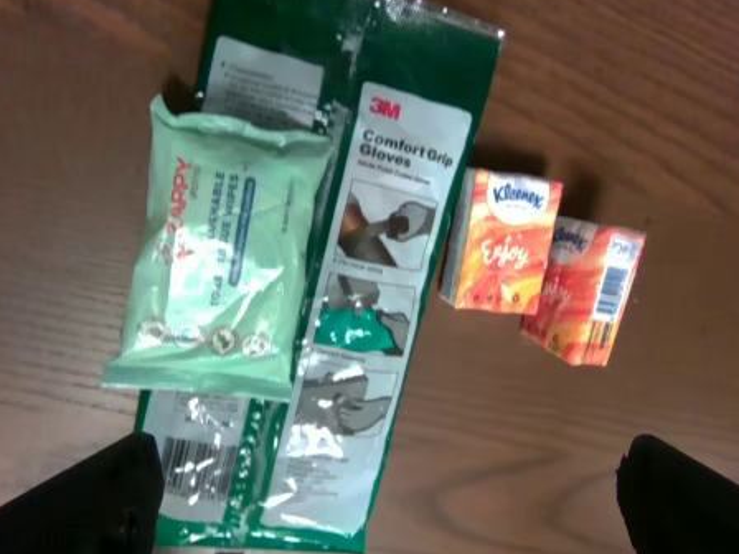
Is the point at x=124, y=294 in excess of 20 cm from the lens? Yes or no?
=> yes
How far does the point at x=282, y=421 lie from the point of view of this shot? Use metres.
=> I'd estimate 0.281 m.
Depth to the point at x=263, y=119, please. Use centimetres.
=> 25.0 cm.
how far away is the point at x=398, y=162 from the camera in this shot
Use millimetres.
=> Somewhere near 267 mm.
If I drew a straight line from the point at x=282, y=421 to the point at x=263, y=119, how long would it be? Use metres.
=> Roughly 0.151 m in a straight line.
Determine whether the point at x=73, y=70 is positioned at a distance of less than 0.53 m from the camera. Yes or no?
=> yes
